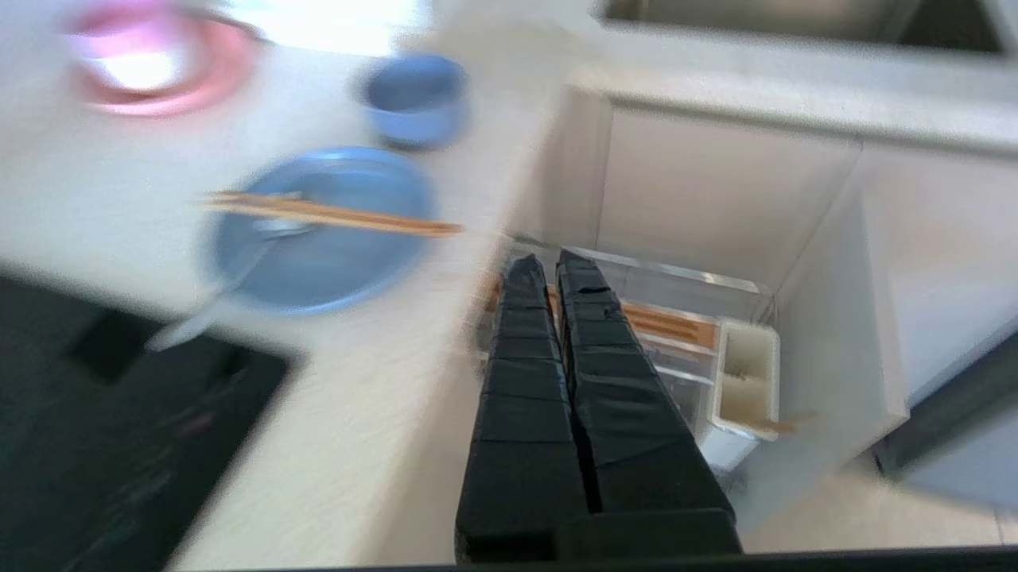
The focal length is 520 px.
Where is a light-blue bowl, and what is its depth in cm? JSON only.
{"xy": [398, 88], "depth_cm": 56.1}
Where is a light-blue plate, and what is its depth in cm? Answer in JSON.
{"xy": [327, 267], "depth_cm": 44.7}
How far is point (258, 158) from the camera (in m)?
0.554
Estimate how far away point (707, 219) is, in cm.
78.9
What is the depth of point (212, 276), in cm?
43.9
